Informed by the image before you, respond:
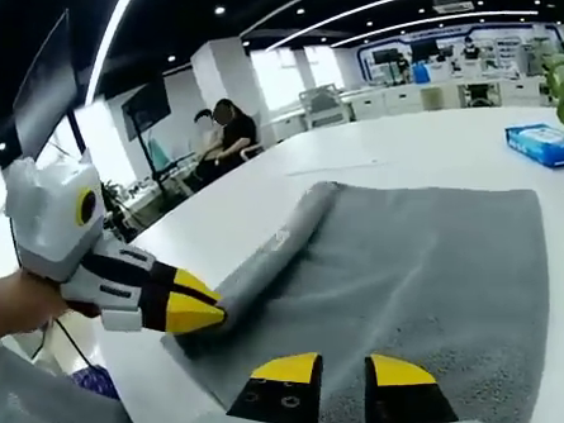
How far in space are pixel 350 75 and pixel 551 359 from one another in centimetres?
697.4

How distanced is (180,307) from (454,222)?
278 mm

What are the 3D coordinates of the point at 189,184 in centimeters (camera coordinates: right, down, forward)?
(-84.3, -25.0, 231.5)

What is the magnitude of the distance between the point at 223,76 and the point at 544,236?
174.78 inches

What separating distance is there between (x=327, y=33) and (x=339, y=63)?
0.879m

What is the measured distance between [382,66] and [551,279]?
19.274ft

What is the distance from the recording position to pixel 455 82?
7.011 feet

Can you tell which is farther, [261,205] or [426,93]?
[426,93]

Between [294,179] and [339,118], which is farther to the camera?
[339,118]

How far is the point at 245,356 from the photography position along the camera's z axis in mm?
201

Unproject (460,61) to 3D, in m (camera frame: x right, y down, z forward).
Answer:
(1.882, -1.777, 2.172)

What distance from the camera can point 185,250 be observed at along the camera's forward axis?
503 millimetres

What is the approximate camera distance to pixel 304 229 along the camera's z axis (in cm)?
31.9

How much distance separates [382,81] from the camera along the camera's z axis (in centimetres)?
494.3

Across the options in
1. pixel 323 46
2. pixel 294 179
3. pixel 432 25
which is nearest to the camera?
pixel 294 179

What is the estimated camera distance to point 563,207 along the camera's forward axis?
0.593 feet

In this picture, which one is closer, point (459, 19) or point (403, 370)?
point (403, 370)

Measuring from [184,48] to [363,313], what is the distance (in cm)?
499.4

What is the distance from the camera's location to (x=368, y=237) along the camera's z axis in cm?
28.4

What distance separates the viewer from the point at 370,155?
0.595 m

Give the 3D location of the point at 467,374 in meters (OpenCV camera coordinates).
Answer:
(0.108, 0.101, 0.112)

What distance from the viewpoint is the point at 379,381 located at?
75mm

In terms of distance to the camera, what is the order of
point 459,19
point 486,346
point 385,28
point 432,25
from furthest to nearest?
1. point 385,28
2. point 432,25
3. point 459,19
4. point 486,346
